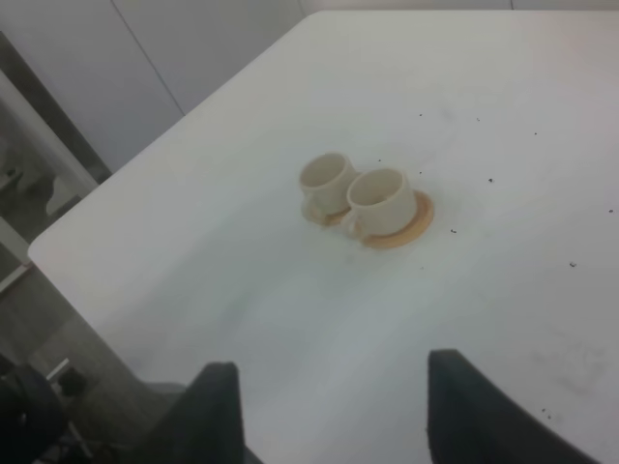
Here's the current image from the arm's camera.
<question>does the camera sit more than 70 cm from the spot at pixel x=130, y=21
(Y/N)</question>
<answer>Y</answer>
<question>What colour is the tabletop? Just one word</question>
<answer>White</answer>
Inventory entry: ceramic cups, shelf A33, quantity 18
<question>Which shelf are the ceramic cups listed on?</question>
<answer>The ceramic cups are listed on shelf A33.</answer>
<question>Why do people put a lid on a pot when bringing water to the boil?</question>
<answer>A lid keeps the heat in, so the water boils faster.</answer>
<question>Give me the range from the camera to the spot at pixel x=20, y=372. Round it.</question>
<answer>About 55 cm</answer>
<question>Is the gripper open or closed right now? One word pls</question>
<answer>Open</answer>
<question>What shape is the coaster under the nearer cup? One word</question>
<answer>Round</answer>
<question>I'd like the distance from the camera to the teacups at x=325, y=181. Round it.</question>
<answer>About 57 cm</answer>
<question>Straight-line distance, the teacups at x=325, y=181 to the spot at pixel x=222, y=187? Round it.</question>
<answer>About 21 cm</answer>
